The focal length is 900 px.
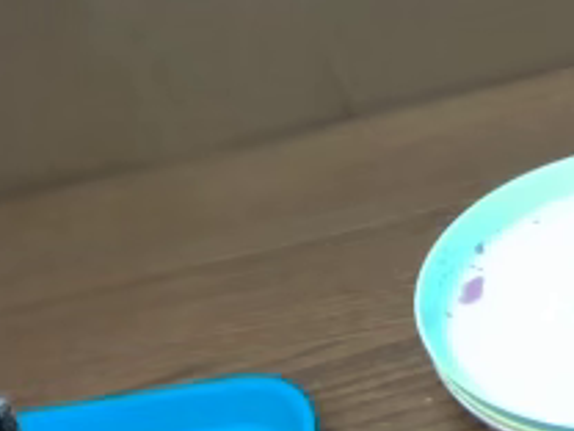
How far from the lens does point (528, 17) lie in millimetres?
588

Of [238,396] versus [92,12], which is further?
[92,12]

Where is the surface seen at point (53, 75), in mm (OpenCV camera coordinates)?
(-169, -105, 698)

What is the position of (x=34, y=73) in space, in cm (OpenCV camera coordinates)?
(-18.4, -10.7, 70.1)

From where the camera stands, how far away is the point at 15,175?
761 mm

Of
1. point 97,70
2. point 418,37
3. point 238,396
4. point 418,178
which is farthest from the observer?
point 97,70

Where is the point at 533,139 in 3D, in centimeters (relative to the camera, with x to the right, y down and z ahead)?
(15.2, -4.6, 53.4)

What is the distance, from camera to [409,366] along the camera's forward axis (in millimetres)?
402

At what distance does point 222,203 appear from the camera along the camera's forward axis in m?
0.621

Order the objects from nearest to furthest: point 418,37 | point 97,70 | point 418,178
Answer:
point 418,178 → point 418,37 → point 97,70

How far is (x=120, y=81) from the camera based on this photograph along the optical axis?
68.7cm

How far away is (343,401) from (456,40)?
304 millimetres

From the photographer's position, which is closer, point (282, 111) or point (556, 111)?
point (556, 111)

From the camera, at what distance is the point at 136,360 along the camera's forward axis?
492 millimetres

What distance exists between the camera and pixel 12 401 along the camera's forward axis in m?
0.504

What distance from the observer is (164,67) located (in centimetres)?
67.2

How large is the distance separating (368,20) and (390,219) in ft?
0.553

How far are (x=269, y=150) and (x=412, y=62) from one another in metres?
0.124

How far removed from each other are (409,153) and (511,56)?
10.8cm

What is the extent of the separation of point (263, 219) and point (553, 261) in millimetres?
224

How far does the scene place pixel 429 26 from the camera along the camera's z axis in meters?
0.608

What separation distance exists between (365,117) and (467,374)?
1.081 ft
